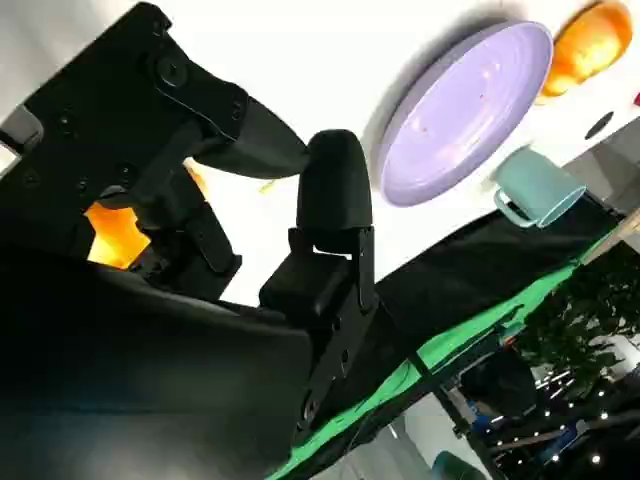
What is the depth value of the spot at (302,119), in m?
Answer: Approx. 0.27 m
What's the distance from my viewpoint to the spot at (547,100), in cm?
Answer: Approx. 42 cm
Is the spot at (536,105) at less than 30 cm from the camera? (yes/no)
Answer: No
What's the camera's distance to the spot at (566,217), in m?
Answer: Approx. 1.05 m
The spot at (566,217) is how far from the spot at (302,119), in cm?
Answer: Approx. 103 cm
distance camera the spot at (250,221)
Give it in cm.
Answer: Approx. 33 cm
